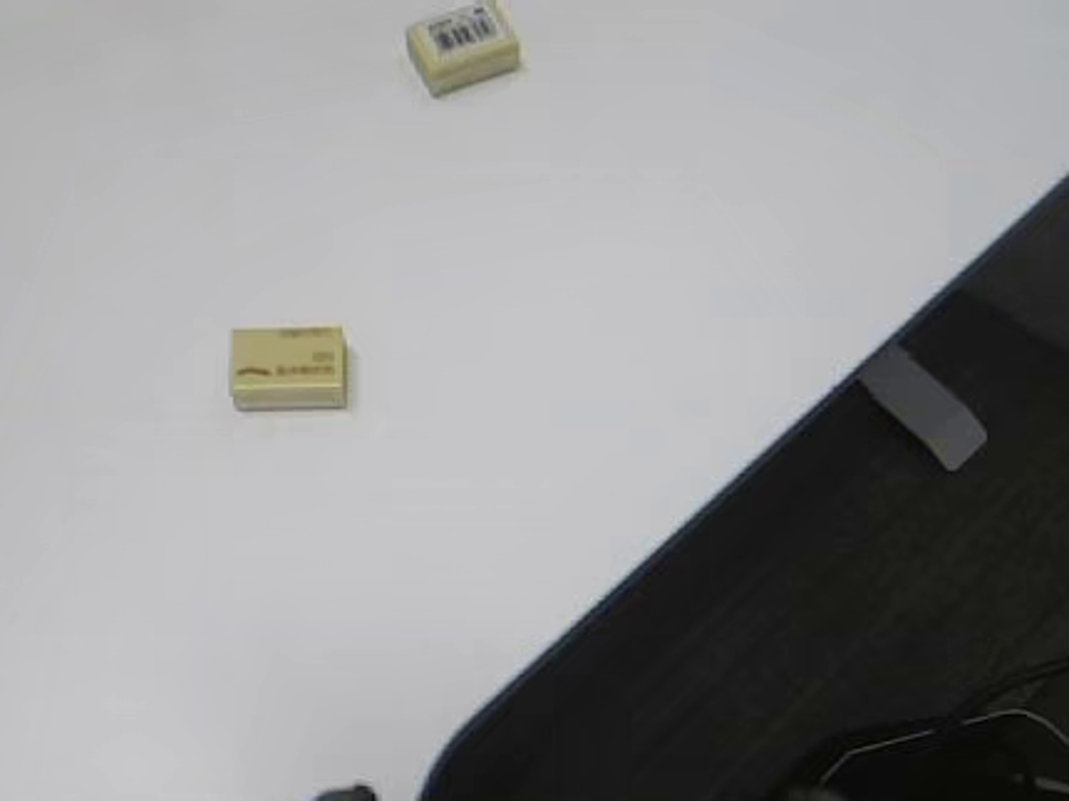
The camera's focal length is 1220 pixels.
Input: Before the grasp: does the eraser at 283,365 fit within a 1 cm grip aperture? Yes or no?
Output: no
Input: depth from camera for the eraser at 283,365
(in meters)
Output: 0.346
